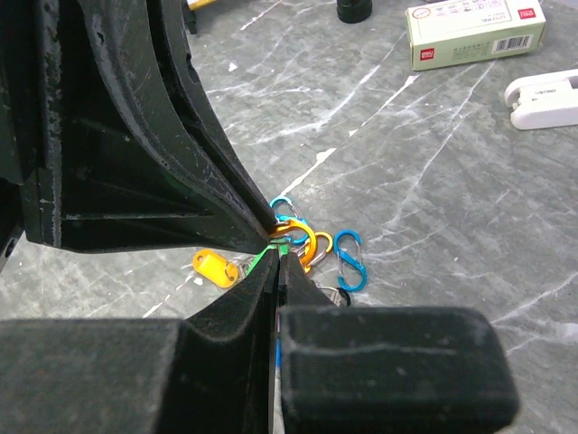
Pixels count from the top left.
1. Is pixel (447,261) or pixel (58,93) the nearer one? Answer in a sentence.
The closer one is pixel (58,93).
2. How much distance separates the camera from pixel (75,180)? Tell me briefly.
Depth: 4.4 inches.
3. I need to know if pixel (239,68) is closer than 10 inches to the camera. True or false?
False.
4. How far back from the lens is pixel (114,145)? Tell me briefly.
Approximately 4.4 inches.
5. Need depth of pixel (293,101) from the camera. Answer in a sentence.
Pixel (293,101) sits about 15.0 inches away.
